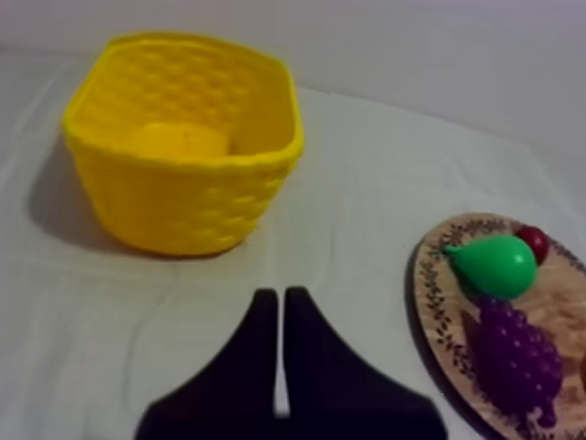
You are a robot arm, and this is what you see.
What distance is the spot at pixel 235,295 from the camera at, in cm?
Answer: 38.0
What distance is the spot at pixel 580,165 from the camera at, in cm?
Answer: 83.1
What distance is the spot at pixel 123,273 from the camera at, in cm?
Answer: 36.8
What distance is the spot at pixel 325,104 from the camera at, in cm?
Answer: 71.3
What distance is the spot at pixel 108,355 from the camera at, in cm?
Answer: 30.4
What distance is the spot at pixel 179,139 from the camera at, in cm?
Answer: 50.4
